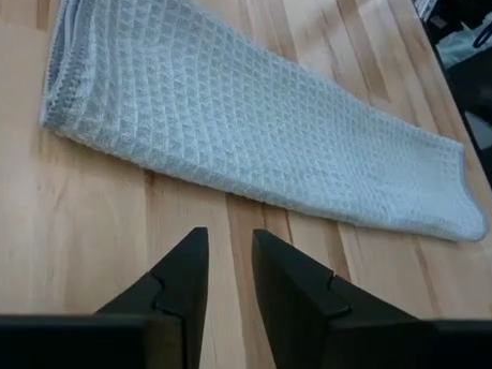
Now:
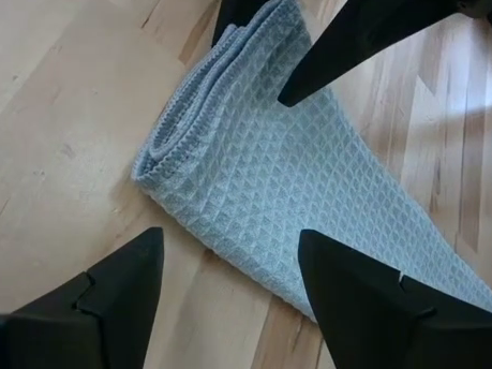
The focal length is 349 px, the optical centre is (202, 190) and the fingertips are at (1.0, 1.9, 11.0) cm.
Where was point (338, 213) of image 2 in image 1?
[251, 106]
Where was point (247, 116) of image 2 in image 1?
[122, 45]
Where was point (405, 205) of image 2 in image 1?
[309, 79]
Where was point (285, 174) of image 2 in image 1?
[187, 85]
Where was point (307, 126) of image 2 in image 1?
[185, 38]
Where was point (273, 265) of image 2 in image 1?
[209, 162]
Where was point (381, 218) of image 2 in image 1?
[293, 98]
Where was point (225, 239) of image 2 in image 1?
[153, 150]
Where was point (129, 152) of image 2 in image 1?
[32, 116]
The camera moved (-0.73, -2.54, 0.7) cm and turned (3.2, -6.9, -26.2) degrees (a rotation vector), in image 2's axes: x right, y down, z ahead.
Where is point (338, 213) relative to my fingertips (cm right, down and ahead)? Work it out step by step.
Same point in image 1: (251, 106)
Lens distortion: small
With the camera's turn undone = (251, 106) rotated by (-3.2, 6.9, 26.2) degrees = (321, 164)
Shift in y = 164 − 213 = -49 px
Pixels from centre = 164 − 190 = -26 px
Depth = (focal length × move down − pixels from centre × move ahead) / shift = (349 × (-2.54) − (-26) × 0.7) / (-49) = (-886.46 − (-18.2)) / (-49) = -868.26 / (-49) = 17.7 cm
Right of the camera = (x − centre x) × depth / focal length = (338 − 202) × 17.7 / 349 = 6.9 cm
Down from the camera = (y − centre y) × depth / focal length = (213 − 190) × 17.7 / 349 = 1.2 cm
From the fingertips = (right, down, depth) − fingertips = (6.9, 1.2, 17.7) − (1.0, 1.9, 11.0) = (5.9, -0.7, 6.7) cm
Between the fingers? no
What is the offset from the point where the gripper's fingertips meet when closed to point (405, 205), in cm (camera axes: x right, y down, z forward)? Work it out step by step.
Same point in image 1: (309, 79)
Lens distortion: small
With the camera's turn undone = (309, 79) rotated by (-3.2, 6.9, 26.2) degrees = (390, 164)
Shift in y = 164 − 205 = -41 px
Pixels from centre = 164 − 190 = -26 px
Depth = (focal length × move down − pixels from centre × move ahead) / shift = (349 × (-2.54) − (-26) × 0.7) / (-41) = (-886.46 − (-18.2)) / (-41) = -868.26 / (-41) = 21.2 cm
Right of the camera ≈ 12.5 cm
Down from the camera ≈ 0.9 cm
From the fingertips = (right, down, depth) − fingertips = (12.5, 0.9, 21.2) − (1.0, 1.9, 11.0) = (11.5, -1.0, 10.2) cm
Between the fingers? no
